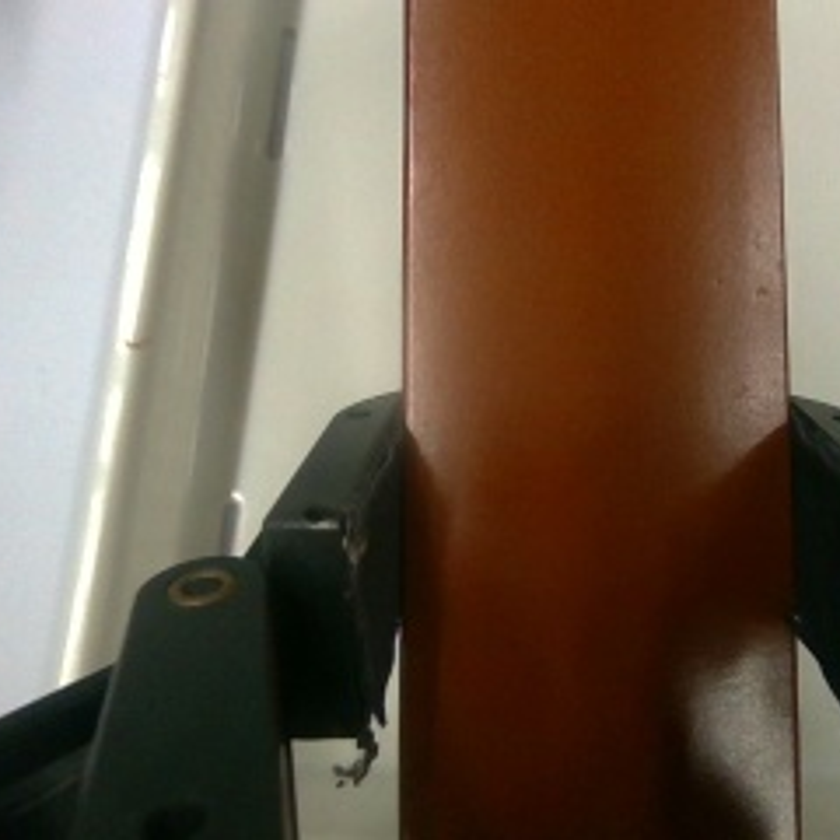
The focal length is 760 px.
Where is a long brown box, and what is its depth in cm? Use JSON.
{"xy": [603, 666], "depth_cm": 8.8}
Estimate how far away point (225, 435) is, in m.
0.17
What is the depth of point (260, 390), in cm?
17.2
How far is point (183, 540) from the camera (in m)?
0.16
